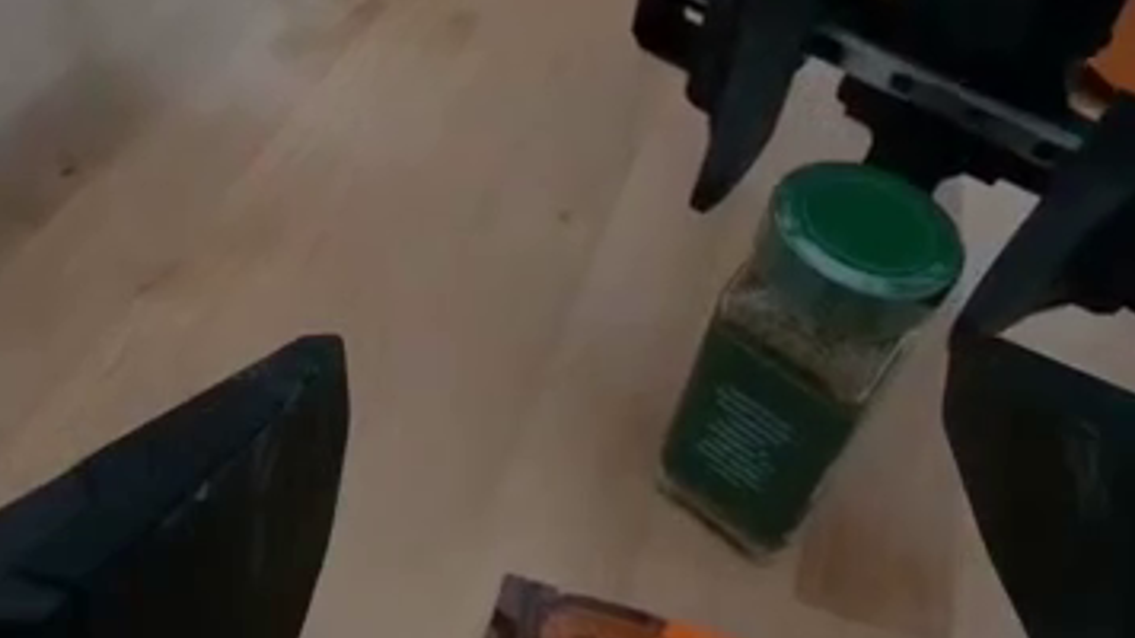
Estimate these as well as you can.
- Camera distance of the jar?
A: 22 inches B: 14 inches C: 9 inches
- C
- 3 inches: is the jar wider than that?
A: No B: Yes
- A
